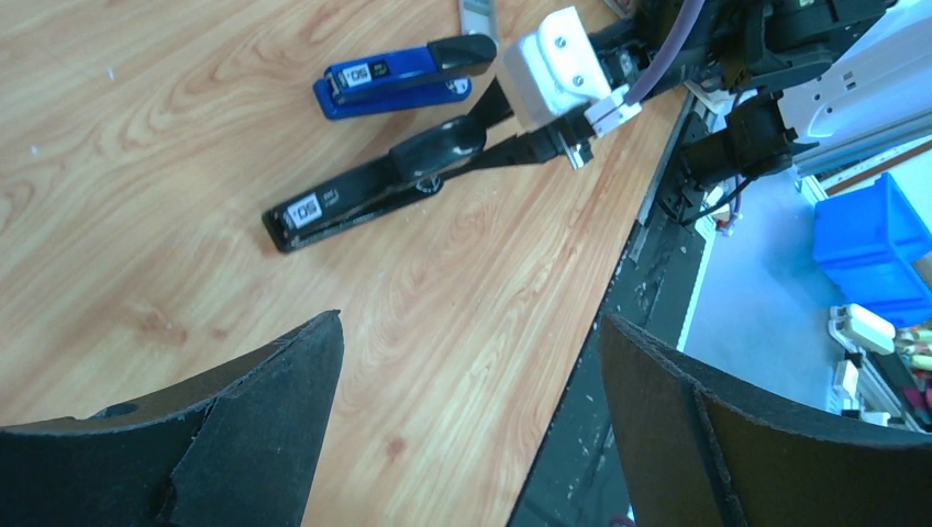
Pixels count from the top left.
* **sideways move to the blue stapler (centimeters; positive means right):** -4.5
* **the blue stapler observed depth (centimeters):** 36.9
